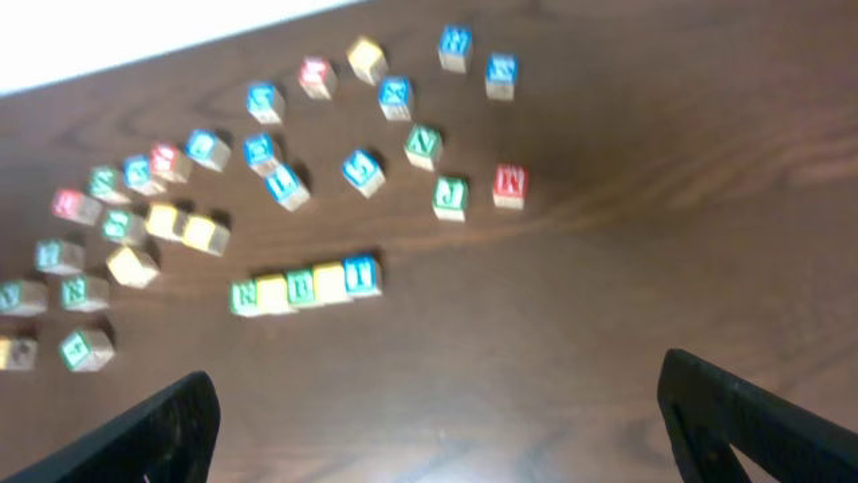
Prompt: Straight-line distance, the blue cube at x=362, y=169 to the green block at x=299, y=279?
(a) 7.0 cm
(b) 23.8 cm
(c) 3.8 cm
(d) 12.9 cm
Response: d

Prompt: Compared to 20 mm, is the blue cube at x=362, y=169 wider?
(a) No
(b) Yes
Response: b

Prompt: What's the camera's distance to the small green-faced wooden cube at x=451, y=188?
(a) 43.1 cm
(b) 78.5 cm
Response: a

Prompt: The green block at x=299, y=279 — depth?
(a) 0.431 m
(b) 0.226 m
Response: a

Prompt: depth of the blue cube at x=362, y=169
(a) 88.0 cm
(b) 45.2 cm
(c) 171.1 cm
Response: b

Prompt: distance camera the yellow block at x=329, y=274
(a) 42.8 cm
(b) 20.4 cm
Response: a

